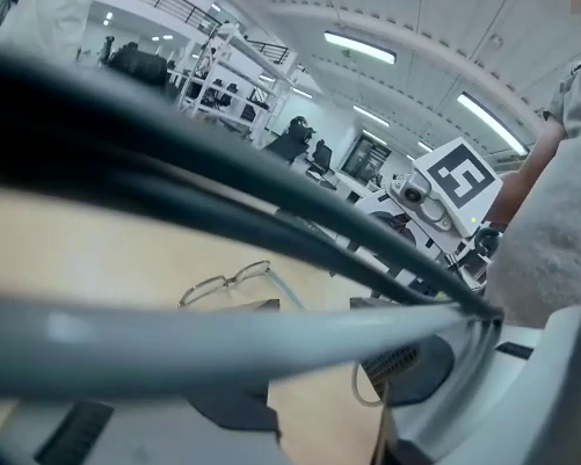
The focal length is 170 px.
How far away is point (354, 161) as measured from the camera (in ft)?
14.965

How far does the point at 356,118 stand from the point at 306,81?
1892 mm

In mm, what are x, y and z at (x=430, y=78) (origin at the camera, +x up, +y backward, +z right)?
(2351, -1566, 2107)

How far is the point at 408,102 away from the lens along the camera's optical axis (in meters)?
2.656

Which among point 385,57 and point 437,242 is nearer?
point 437,242

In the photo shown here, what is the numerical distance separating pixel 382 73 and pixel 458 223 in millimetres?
4075

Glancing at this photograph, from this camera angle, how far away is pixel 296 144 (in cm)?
139.3

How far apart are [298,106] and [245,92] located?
179.5 cm

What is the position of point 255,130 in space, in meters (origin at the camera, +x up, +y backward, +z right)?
(2.502, -3.910, -0.913)

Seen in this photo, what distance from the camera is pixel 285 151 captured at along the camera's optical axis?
140.4 cm

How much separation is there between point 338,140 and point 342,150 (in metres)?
0.309

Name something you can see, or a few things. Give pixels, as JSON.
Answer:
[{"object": "glasses", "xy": [229, 280]}]

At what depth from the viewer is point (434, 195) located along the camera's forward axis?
140 millimetres

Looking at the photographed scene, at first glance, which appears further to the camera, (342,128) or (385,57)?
(342,128)

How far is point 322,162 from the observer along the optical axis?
3.087m

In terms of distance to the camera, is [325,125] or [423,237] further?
[325,125]

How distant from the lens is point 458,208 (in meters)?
0.123

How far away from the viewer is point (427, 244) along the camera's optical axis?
160 millimetres
